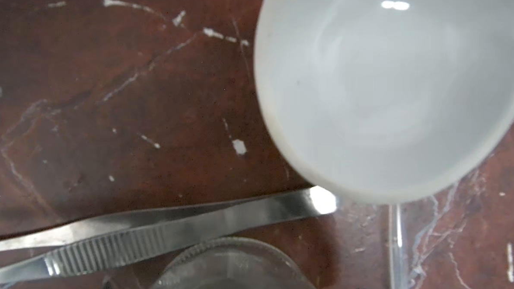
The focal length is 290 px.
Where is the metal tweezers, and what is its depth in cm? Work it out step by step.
Position in the image: (109, 241)
Endpoints: (101, 215), (111, 268)
Span in the image = √((111 − 101)² + (268 − 215)²) = 54 px
True span ≈ 1.9 cm
Depth = focal length × true span ÷ span in the image = 290 × 1.9 ÷ 54 = 10.2 cm
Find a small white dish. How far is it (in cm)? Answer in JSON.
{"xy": [409, 10], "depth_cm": 7.0}
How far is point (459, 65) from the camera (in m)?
0.07
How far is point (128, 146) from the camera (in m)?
0.10
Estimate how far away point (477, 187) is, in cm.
9.8
